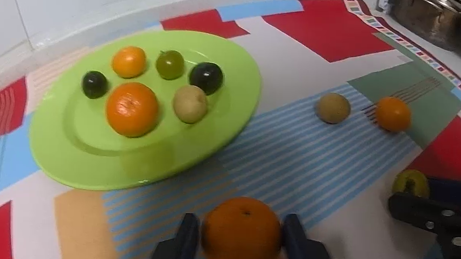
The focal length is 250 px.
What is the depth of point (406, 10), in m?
0.393
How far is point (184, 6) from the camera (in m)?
0.300
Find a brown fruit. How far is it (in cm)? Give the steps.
Location: (332, 108)
Opposite edges: (319, 98), (346, 119)
Size in pixels = sqrt((346 - 319)^2 + (119 - 98)^2) = 34 px
Actual size: about 2.7 cm
Distance from the camera = focal length * actual size / size in pixels = 250 * 2.7 / 34 = 19.9 cm
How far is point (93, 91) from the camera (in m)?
0.199
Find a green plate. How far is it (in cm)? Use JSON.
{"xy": [53, 142], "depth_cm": 16.1}
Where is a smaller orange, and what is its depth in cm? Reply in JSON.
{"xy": [393, 114], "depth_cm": 18.1}
